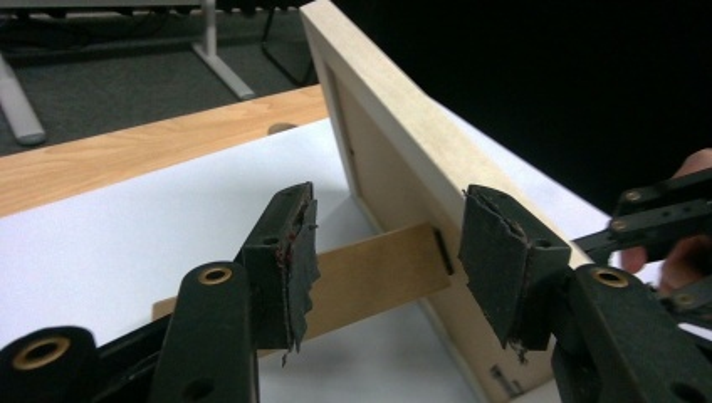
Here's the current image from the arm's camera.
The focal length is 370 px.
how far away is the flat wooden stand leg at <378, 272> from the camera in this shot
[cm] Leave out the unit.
18.6
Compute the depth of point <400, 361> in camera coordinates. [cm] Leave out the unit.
27.1
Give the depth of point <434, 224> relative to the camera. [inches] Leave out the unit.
7.6
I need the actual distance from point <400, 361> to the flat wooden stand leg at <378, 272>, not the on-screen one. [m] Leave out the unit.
0.121
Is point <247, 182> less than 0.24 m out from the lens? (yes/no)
no
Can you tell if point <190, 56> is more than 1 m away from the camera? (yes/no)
yes
